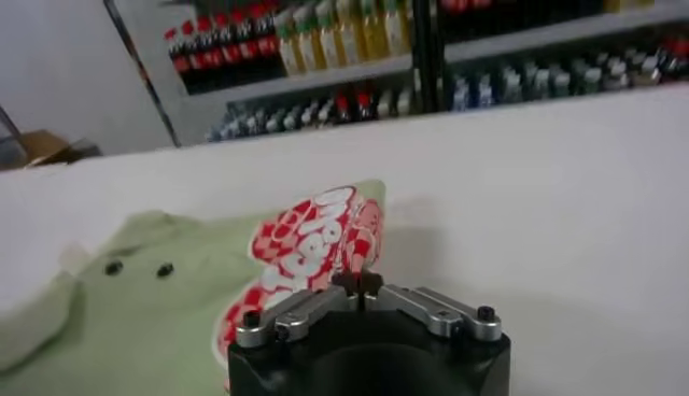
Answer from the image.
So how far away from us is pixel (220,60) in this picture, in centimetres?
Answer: 127.6 centimetres
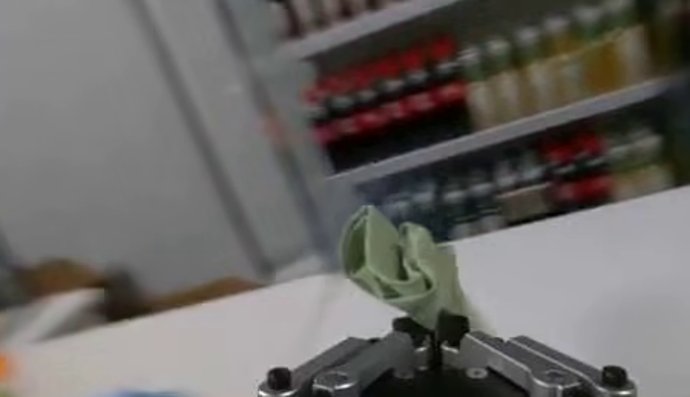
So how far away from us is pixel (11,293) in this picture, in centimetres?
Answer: 257.3 centimetres
